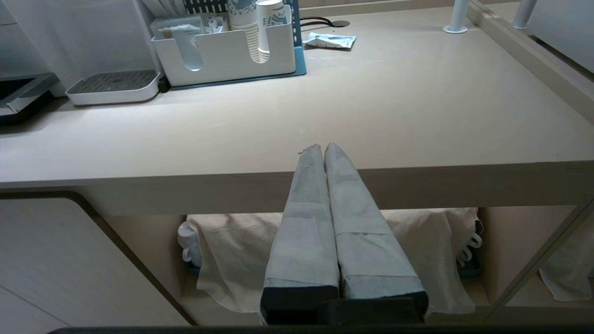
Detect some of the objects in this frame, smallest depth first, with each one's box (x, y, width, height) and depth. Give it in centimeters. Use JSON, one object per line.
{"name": "white plastic organizer", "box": [152, 20, 144, 66], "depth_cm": 63.0}
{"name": "white snack packet", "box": [303, 32, 53, 16], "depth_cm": 75.0}
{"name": "white mug", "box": [468, 233, 15, 15], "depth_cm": 75.6}
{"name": "white mug", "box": [456, 246, 16, 21], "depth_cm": 78.0}
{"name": "blue tray", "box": [458, 247, 25, 31], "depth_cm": 79.1}
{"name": "beige cloth", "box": [188, 208, 289, 105], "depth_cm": 80.0}

